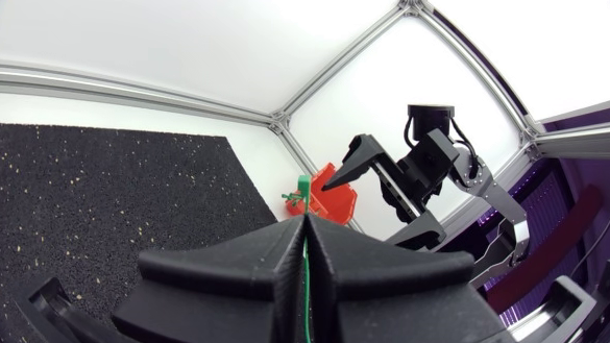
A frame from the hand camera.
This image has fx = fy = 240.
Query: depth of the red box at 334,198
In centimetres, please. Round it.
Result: Roughly 77 centimeters.
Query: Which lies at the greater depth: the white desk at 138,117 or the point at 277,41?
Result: It would be the point at 277,41.
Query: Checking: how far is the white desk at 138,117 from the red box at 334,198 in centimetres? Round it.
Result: Somewhere around 62 centimeters.
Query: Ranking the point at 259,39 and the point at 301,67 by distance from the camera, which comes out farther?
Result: The point at 301,67 is more distant.
